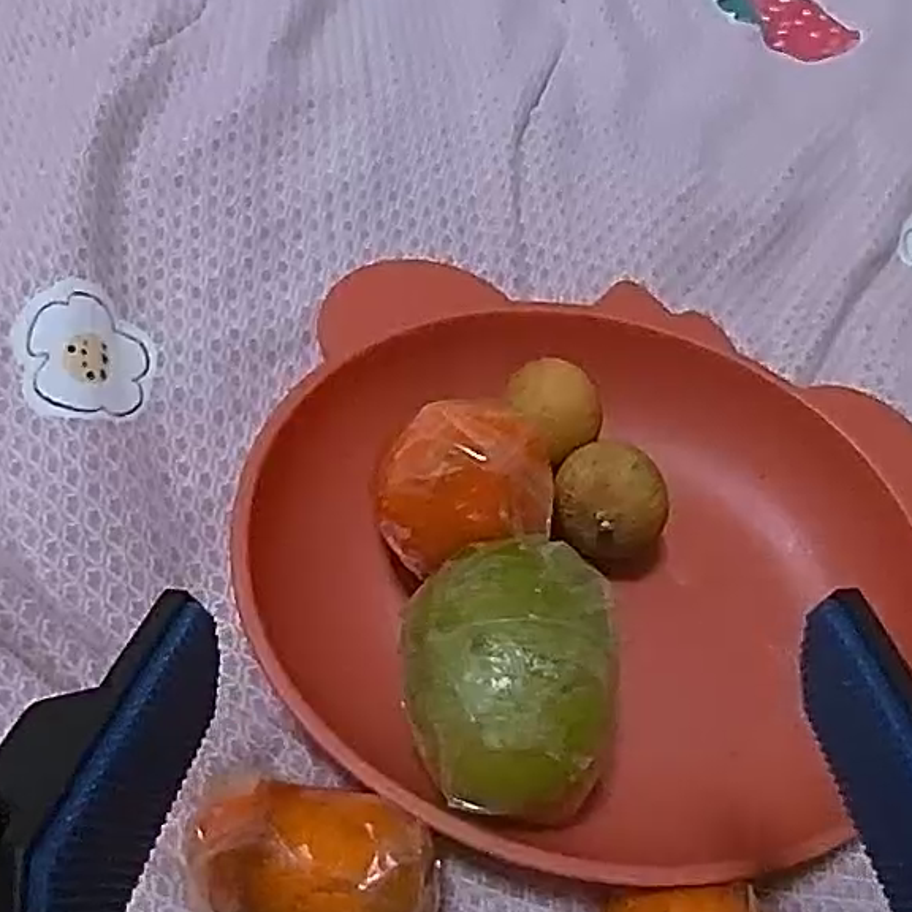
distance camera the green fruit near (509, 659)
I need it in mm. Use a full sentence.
The camera is separated from the green fruit near (509, 659) by 159mm.
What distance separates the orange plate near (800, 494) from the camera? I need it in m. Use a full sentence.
The orange plate near (800, 494) has a depth from the camera of 0.231m.
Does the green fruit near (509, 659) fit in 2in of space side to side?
Yes.
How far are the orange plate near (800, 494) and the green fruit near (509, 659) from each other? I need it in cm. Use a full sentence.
The 3D distance between the orange plate near (800, 494) and the green fruit near (509, 659) comes to 10.3cm.
